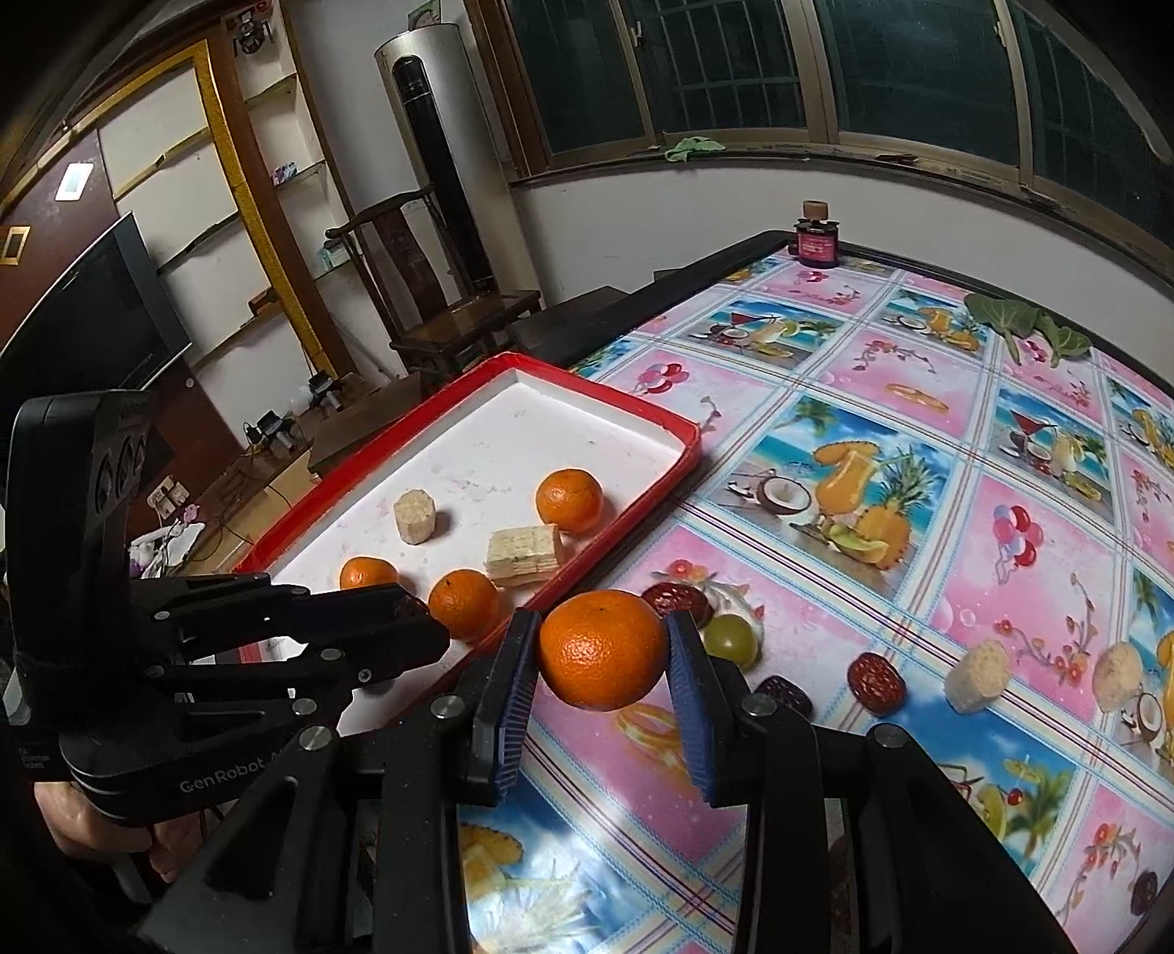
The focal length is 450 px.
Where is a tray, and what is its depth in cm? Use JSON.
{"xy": [478, 445], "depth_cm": 33.1}
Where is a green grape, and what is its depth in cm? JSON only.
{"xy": [727, 637], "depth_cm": 18.0}
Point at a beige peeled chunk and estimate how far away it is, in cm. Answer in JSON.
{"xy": [413, 511], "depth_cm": 26.3}
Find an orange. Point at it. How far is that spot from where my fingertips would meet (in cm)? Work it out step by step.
Where the fingertips would meet: at (603, 629), depth ≈ 12.9 cm
Orange: at (601, 643), depth ≈ 10.4 cm
Ahead = object depth - fingertip depth = 10.4 - 12.9 = -2.5 cm
Right of the fingertips ≈ -0.1 cm
Down from the fingertips ≈ -0.4 cm
Total distance = sqrt(ahead^2 + right^2 + down^2) = sqrt((-2.5)^2 + (-0.1)^2 + (-0.4)^2) = 2.5 cm
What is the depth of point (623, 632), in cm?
10.5
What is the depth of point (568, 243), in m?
1.764
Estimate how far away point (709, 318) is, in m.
0.425
